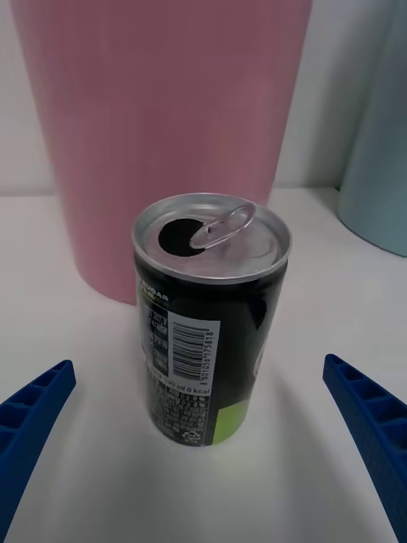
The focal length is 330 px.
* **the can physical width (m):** 0.047
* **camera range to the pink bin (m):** 0.148
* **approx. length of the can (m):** 0.110
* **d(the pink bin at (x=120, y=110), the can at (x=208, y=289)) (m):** 0.101
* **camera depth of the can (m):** 0.095
